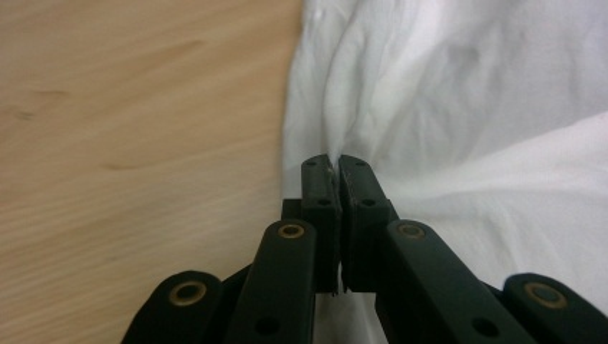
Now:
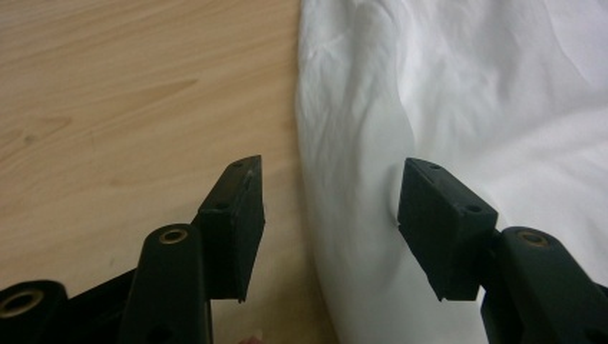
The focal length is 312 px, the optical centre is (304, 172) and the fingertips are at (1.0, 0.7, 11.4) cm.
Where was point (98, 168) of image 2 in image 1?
[94, 149]
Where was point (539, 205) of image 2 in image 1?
out of view
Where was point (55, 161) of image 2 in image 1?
[49, 141]
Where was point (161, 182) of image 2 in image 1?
[161, 166]
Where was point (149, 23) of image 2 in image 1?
out of view
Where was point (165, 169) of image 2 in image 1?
[165, 150]
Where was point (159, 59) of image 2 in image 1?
[160, 16]
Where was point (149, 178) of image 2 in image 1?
[149, 160]
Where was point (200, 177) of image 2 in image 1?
[202, 159]
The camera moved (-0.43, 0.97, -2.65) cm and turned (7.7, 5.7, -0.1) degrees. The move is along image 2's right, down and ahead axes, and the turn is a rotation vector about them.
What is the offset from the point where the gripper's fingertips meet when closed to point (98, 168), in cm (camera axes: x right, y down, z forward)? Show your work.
Same point in image 1: (94, 149)
Lens distortion: small
Corrected for the turn = (94, 149) rotated by (-7.7, -5.7, 0.1) degrees = (46, 190)
Parallax in x = 46 - 98 = -52 px
Pixels from centre = 46 - 304 = -258 px
Depth = (focal length * move right - pixels from centre * move ahead) / parallax = (312 * (-0.43) - (-258) * (-2.65)) / (-52) = (-134.16 - 683.7) / (-52) = -817.86 / (-52) = 15.7 cm
Right of the camera = (x - centre x) * depth / focal length = (98 - 304) * 15.7 / 312 = -10.4 cm
Down from the camera = (y - centre y) * depth / focal length = (168 - 172) * 15.7 / 312 = -0.2 cm
Offset = (right, down, depth) - fingertips = (-10.4, -0.2, 15.7) - (1.0, 0.7, 11.4) = (-11.4, -0.9, 4.3) cm
Is that point where the fingertips would close? no
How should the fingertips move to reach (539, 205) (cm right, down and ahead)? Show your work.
Same point in image 1: out of view, so can't triangulate
Depth by eye ≈ 13.9 cm
Right of the camera = (x - centre x) * depth / focal length = (539 - 304) * 13.9 / 312 = 10.5 cm
Down from the camera = (y - centre y) * depth / focal length = (205 - 172) * 13.9 / 312 = 1.5 cm
Offset = (right, down, depth) - fingertips = (10.5, 1.5, 13.9) - (1.0, 0.7, 11.4) = (9.5, 0.8, 2.5) cm
Is that point where the fingertips would close? no
